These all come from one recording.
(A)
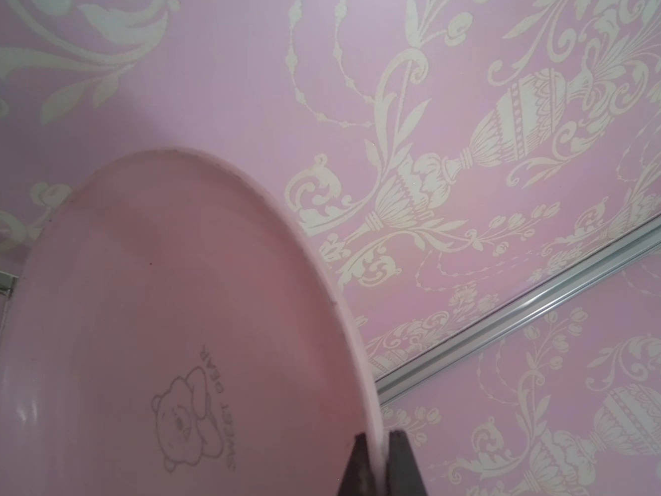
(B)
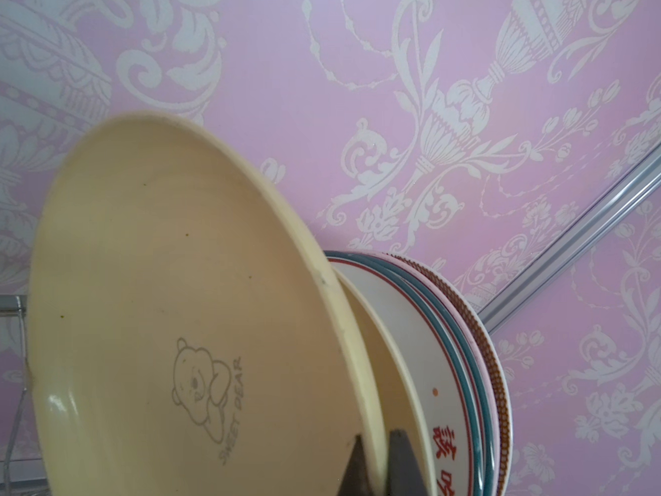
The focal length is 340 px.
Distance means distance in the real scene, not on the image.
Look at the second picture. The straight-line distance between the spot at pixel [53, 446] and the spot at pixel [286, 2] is 28 cm.
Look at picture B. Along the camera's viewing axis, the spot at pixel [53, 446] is 19 cm out.
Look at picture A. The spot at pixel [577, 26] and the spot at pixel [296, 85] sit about 22 cm from each other.
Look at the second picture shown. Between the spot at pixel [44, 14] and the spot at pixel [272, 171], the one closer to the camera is the spot at pixel [44, 14].
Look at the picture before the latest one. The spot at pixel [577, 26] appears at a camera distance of 24 cm.
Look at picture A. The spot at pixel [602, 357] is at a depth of 44 cm.
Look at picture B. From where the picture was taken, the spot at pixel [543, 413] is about 47 cm away.
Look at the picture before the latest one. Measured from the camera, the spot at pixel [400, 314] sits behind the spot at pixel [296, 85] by 22 cm.
